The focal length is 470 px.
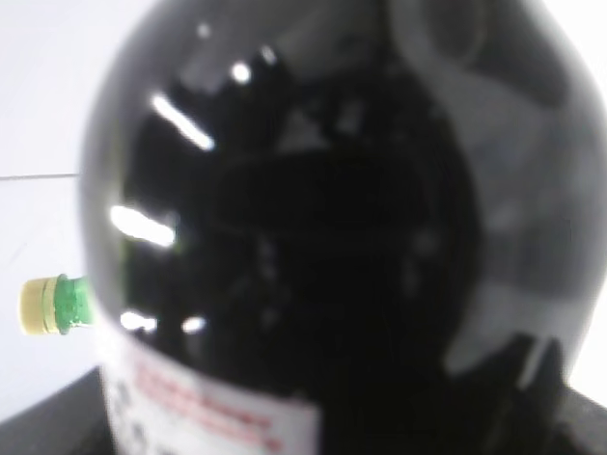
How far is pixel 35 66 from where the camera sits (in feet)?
1.135

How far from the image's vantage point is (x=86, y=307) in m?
0.257

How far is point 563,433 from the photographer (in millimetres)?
68

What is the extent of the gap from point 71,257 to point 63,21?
0.184 meters

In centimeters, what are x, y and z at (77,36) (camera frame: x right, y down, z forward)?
(-16.4, -14.0, 34.5)

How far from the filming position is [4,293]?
0.397m

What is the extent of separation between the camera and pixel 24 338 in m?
0.415

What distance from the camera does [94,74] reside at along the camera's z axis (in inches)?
14.00

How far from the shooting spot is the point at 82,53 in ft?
1.146

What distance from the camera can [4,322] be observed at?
1.331 feet

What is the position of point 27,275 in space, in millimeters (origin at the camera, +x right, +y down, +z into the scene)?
(-226, 39, 396)

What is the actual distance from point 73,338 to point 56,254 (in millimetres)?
80

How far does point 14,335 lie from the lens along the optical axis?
412mm

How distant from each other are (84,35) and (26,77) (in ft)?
0.173

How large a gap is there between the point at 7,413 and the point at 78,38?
0.332 meters

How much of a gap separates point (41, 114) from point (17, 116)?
0.016 meters

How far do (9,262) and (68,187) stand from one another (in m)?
0.080

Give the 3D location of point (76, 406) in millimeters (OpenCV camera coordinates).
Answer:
(-35, 27, 74)
